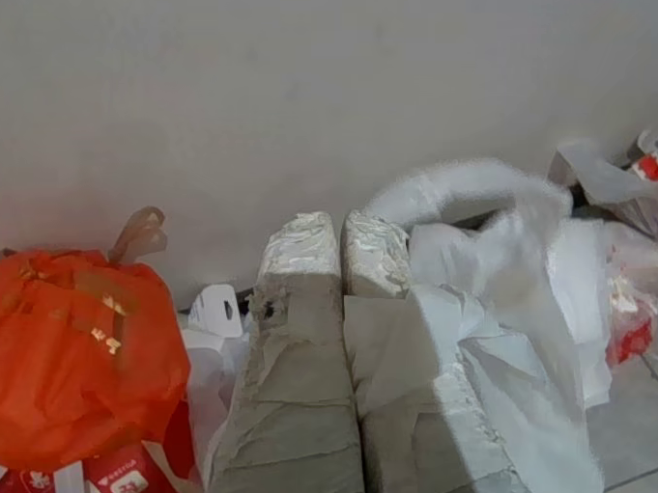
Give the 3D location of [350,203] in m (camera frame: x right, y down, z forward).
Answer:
(0.023, -0.051, 0.747)

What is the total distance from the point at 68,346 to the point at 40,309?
0.04m

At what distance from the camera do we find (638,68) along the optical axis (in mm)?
751

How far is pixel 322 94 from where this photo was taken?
0.60 metres

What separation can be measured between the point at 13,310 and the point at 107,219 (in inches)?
5.59

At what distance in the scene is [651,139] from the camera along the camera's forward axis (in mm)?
860

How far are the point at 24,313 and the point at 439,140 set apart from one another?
46.6 cm

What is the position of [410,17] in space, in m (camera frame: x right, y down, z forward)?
(0.071, -0.204, 0.572)

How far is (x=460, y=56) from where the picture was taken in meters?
0.63

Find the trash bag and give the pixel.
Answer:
[512, 371]

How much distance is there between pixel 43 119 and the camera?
0.50 m

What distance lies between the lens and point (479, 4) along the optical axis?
1.932 ft

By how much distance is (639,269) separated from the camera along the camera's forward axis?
2.497 feet

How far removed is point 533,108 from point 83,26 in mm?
499

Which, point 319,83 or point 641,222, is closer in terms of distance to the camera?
point 319,83

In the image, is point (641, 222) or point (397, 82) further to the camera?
point (641, 222)

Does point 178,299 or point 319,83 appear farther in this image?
point 178,299

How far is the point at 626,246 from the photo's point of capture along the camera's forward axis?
0.77 meters
